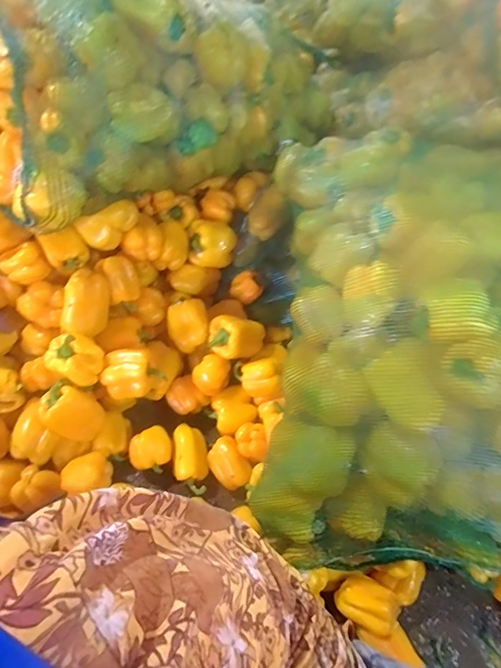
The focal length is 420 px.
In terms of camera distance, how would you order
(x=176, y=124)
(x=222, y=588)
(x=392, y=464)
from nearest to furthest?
(x=222, y=588), (x=392, y=464), (x=176, y=124)

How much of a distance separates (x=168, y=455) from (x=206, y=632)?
62.5cm

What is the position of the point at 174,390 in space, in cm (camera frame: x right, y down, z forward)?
(-15.2, 11.2, 83.0)

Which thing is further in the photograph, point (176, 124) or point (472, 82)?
point (472, 82)

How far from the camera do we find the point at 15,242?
2.472 feet

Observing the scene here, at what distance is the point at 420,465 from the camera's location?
1.818 ft

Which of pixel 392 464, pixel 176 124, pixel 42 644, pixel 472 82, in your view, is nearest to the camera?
pixel 42 644

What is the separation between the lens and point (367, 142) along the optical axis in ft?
2.485

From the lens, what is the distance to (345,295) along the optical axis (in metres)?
0.628

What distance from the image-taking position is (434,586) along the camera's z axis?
739 mm

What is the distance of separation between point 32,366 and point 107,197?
13.38 inches

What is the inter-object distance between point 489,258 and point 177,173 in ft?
1.781

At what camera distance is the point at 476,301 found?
0.565 m

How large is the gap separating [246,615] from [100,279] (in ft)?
2.114

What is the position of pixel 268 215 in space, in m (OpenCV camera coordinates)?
(0.038, -0.247, 0.869)

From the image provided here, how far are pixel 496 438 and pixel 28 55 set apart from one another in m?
0.852

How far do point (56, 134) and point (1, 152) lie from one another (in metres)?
0.121

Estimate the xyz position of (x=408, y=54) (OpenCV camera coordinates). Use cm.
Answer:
(37.8, -67.1, 99.8)

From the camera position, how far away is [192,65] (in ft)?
2.313

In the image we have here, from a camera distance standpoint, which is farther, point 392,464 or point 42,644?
point 392,464

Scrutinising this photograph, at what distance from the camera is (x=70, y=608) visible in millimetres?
149

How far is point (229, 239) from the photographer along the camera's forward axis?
2.951 feet

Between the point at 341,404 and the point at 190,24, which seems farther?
the point at 190,24
